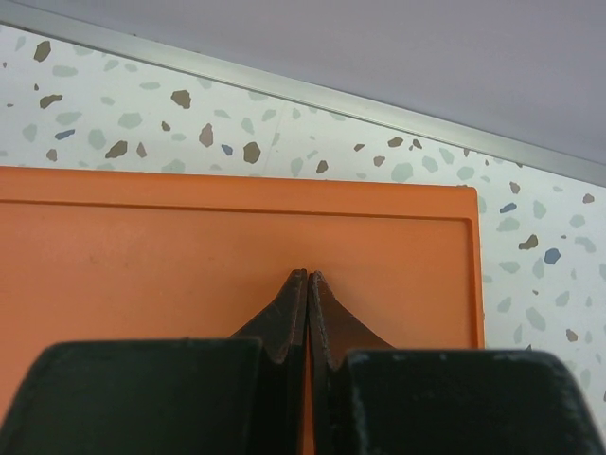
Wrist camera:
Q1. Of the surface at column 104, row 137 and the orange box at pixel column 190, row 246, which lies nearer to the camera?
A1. the orange box at pixel column 190, row 246

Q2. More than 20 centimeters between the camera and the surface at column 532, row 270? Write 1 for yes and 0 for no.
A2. 1

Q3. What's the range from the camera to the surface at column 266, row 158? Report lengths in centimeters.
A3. 31.3 centimeters

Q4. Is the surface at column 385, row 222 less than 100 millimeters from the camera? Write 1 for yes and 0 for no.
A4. 0

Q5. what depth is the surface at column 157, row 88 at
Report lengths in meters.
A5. 0.318 meters

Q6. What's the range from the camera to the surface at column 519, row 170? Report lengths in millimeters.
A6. 325 millimeters

